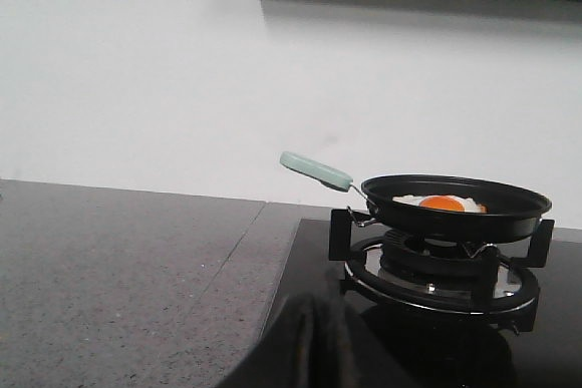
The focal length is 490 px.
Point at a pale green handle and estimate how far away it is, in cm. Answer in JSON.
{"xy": [314, 170], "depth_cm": 40.4}
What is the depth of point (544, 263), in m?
0.49
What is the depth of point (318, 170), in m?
0.40
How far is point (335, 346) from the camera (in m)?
0.09
